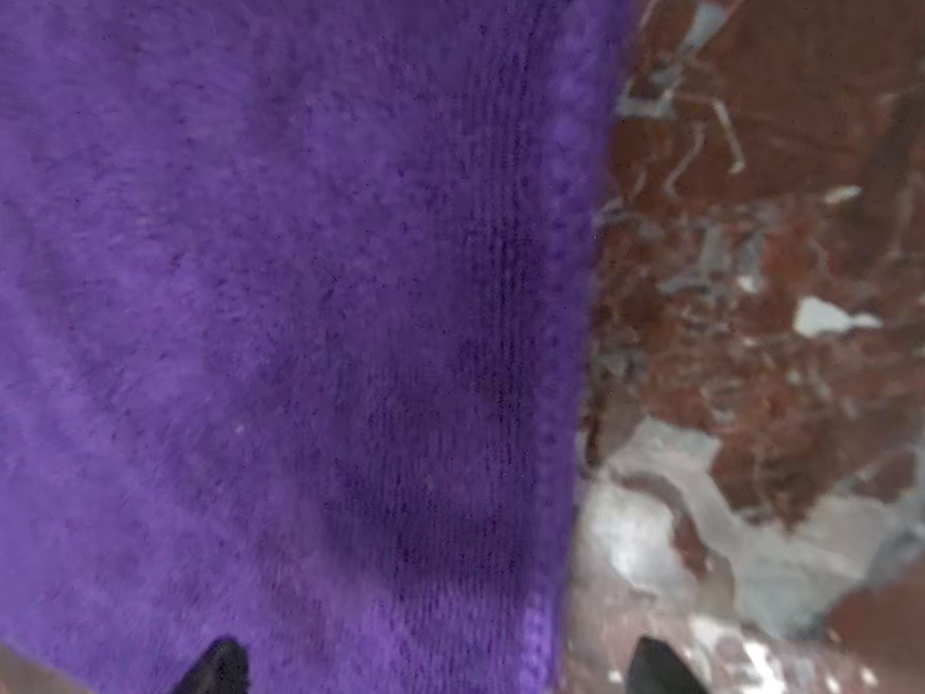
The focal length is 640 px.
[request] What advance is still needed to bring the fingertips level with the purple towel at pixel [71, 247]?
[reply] About 4.1 cm, forward only.
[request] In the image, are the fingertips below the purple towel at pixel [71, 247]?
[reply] Yes.
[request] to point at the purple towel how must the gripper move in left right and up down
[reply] Roughly 6.0 cm left and 4.6 cm up.
